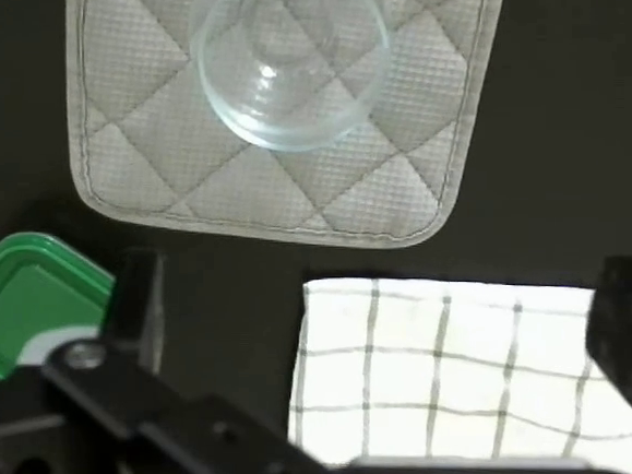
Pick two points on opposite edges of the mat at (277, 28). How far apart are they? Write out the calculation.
Real size ≈ 21.2 cm
Edge pixels: (66, 7), (490, 50)
Size in the image = √((490 - 66)² + (50 - 7)²) = 426 px
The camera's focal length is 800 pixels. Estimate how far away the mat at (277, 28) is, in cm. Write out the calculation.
Depth = focal length · real size / size in the image = 800 · 21.2 / 426 = 39.8 cm
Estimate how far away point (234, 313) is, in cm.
46.7
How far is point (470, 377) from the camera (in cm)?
46.5
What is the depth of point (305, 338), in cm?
46.2
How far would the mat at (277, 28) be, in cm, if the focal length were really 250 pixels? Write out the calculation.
Depth = focal length · real size / size in the image = 250 · 21.2 / 426 = 12.4 cm
